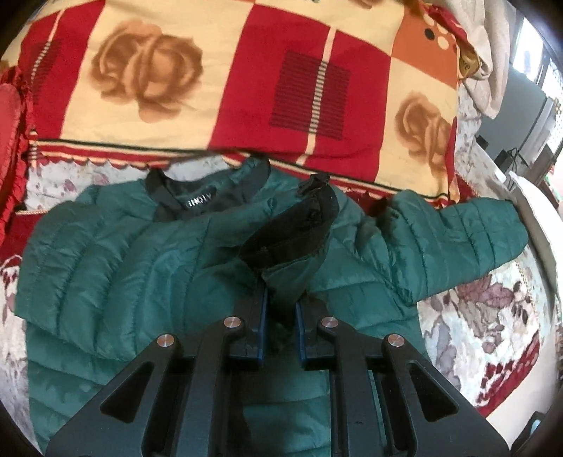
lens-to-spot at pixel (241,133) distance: 10.8 inches
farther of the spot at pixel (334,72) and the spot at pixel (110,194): the spot at pixel (334,72)
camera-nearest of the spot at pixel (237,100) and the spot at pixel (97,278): the spot at pixel (97,278)
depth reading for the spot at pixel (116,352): 4.8 inches
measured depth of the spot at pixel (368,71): 11.1 inches
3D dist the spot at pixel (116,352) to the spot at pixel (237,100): 12.8 inches
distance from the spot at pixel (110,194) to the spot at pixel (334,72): 15.4 inches
